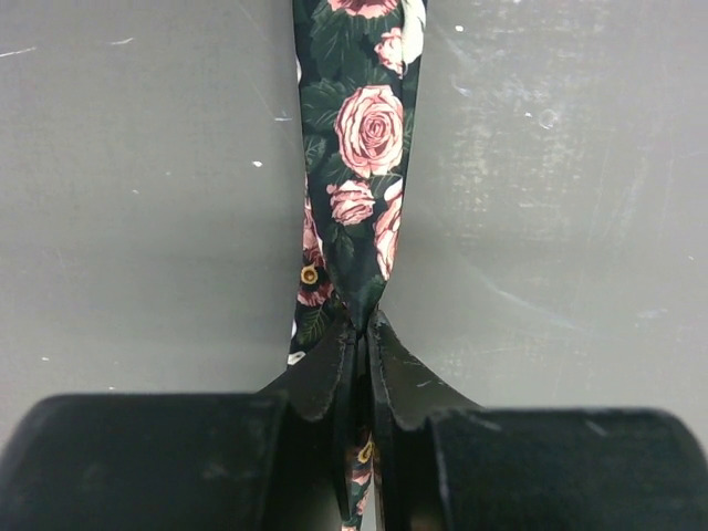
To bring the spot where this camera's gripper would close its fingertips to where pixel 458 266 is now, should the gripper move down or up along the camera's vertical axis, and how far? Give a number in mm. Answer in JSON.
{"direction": "up", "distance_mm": 19}

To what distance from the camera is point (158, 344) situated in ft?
0.532

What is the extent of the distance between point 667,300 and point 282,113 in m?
0.141

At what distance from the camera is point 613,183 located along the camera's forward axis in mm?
133

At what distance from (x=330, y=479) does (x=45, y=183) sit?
14.5cm

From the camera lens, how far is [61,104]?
138mm

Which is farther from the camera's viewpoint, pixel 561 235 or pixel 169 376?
pixel 169 376

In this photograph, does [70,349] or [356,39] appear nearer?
[356,39]

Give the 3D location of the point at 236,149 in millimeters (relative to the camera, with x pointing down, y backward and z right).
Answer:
(-37, -138, -40)

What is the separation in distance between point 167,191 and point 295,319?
61 mm

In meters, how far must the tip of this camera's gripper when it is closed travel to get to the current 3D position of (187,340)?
0.067

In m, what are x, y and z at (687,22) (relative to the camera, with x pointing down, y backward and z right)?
(-0.068, -0.119, 0.091)

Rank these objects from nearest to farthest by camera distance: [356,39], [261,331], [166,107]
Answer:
1. [356,39]
2. [166,107]
3. [261,331]

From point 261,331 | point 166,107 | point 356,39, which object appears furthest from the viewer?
point 261,331

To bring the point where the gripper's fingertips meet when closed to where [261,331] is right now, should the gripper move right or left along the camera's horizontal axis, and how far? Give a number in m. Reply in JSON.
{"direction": "left", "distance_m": 0.037}

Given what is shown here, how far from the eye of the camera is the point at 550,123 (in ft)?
0.425

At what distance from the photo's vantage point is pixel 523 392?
0.157 metres

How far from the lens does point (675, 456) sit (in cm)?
3.1

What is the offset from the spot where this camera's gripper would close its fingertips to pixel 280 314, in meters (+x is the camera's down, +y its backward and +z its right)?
(-0.002, -0.006, -0.029)

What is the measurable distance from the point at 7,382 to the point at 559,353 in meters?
0.215

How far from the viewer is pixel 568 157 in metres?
0.132

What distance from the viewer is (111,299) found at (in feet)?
0.518

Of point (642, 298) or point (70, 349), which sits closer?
point (642, 298)

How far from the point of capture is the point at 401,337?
15.4cm

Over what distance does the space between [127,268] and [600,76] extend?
16.6cm

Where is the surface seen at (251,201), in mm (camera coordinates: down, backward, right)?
(-21, -143, -36)
